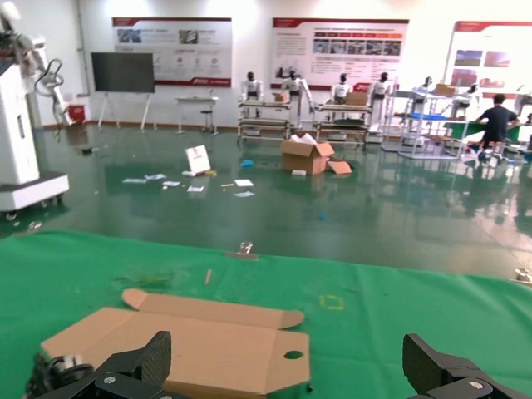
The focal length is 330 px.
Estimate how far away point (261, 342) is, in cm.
45.8
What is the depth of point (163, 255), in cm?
70.4
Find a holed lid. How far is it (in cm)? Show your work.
Location: (192, 344)
Endpoints: (64, 330), (309, 363)
Size in pixels = √((309 - 64)² + (363 - 330)²) = 247 px
Physical size ≈ 32.3 cm
Distance from the camera = focal length · physical size / size in pixels = 330 · 32.3 / 247 = 43.2 cm
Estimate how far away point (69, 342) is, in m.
0.404
